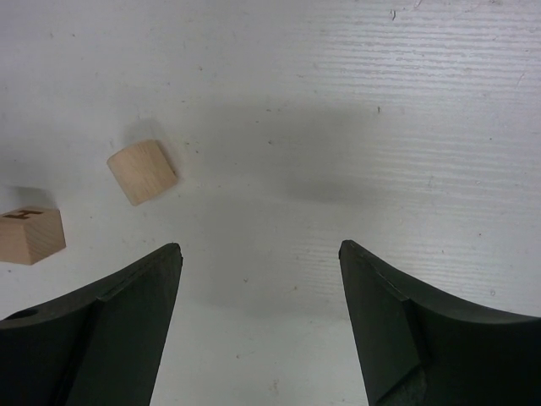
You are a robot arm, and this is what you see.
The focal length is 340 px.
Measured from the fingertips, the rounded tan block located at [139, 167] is 8.3 cm away.
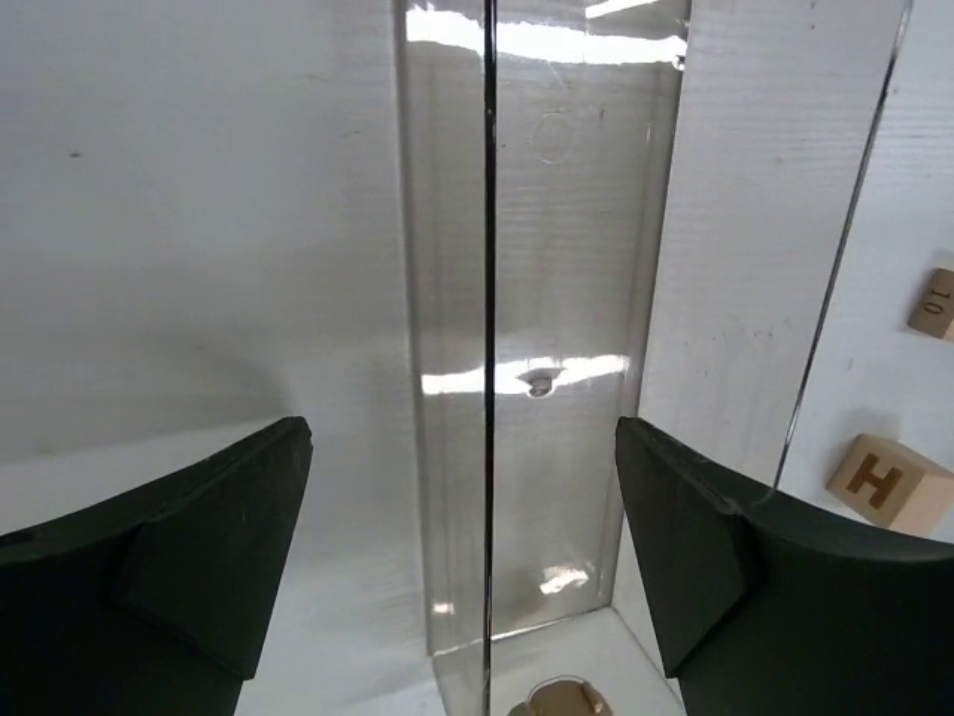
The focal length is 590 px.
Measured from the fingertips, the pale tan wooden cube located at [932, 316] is 19.6 cm away.
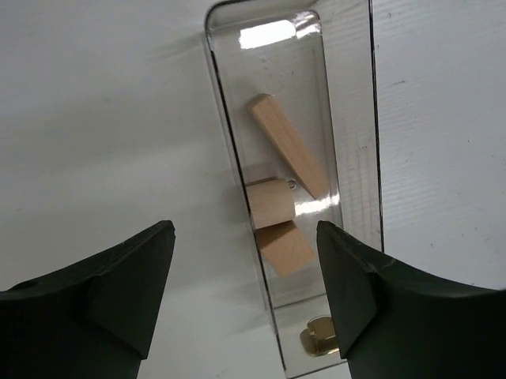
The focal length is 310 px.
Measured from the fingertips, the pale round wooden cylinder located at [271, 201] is 5.7 cm away.
